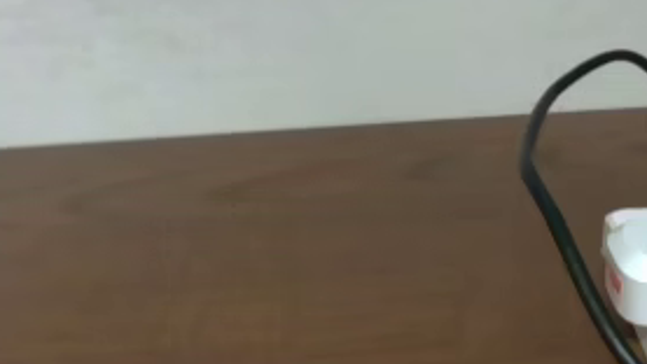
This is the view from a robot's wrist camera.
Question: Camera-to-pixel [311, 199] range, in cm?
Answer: approximately 51.6 cm

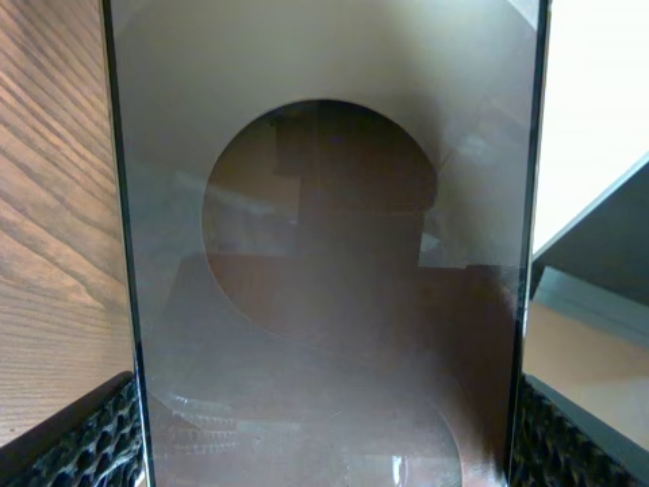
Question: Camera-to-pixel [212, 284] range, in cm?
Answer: approximately 8.4 cm

